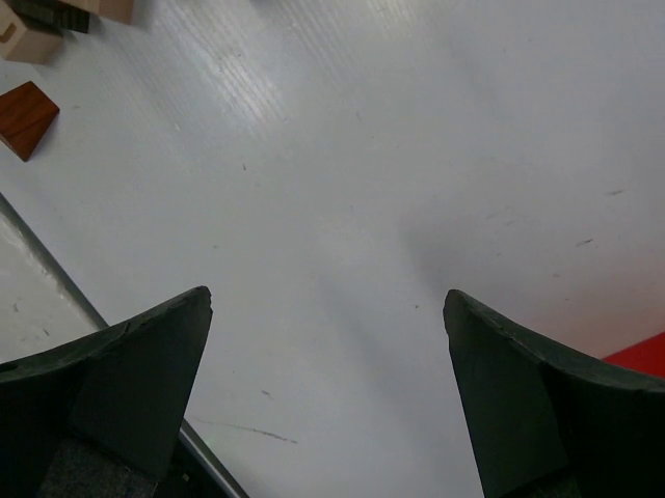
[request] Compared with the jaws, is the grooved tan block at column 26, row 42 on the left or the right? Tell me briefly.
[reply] Left.
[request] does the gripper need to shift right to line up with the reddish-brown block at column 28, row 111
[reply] no
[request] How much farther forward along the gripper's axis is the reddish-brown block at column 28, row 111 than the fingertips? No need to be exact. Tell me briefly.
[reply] That'd be 0.18 m.
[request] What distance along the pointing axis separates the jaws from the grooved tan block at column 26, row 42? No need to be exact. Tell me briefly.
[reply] Around 0.19 m forward.
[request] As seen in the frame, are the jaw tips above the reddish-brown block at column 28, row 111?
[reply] No.
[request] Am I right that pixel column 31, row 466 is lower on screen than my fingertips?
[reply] Yes.
